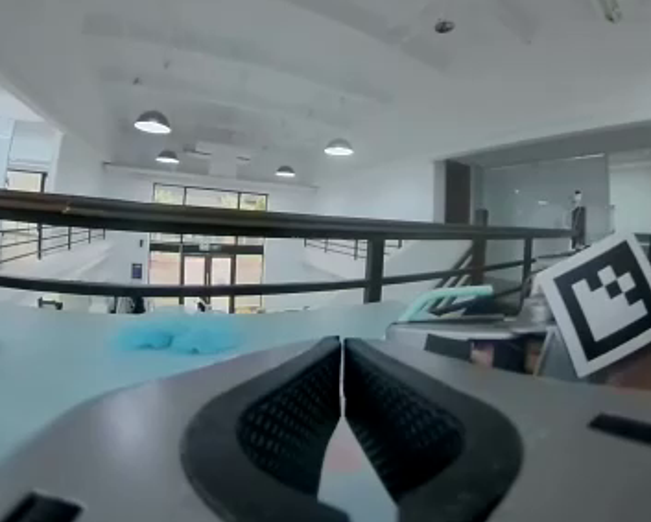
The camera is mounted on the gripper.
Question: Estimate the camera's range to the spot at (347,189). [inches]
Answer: About 279.6 inches.

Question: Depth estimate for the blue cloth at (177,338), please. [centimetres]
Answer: About 49.3 centimetres.

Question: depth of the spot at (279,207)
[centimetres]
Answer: Somewhere near 698.5 centimetres.

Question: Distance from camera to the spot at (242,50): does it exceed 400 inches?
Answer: No

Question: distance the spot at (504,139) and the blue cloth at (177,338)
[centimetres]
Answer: I get 450.5 centimetres.

